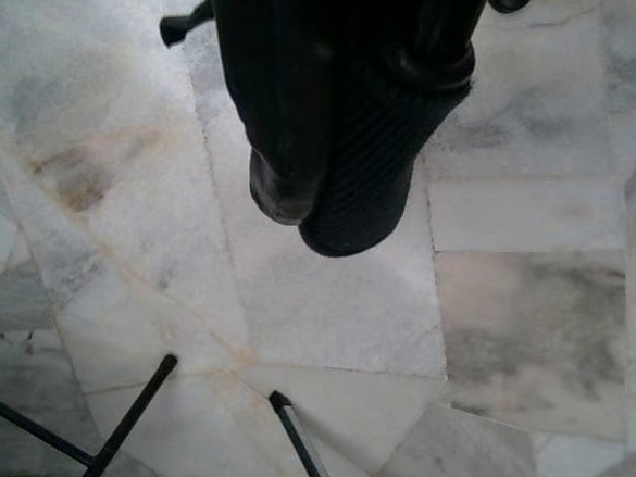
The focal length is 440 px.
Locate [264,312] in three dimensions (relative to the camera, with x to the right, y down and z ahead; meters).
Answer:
(-0.083, 0.115, 0.690)

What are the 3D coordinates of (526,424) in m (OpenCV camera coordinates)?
(0.324, 0.289, 0.686)

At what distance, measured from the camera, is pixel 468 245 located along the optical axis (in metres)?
0.67

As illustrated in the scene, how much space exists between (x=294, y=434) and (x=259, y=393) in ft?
0.28

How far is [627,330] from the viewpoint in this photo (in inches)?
26.43

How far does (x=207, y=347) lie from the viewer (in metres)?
0.71

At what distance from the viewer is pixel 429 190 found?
0.67 m

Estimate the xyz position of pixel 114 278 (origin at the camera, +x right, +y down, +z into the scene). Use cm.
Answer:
(-31.8, 6.3, 68.5)

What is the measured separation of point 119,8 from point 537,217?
0.73 m

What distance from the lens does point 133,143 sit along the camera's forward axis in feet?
2.15

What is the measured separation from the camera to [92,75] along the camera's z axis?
660 millimetres

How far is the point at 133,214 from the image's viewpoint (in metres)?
0.66

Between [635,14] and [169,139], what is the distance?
69.6cm

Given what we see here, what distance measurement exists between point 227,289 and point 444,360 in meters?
0.35

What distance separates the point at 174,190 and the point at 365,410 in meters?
0.45

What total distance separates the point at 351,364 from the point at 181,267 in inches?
12.01

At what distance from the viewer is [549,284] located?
0.67 m

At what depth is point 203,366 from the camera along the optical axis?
0.72 metres
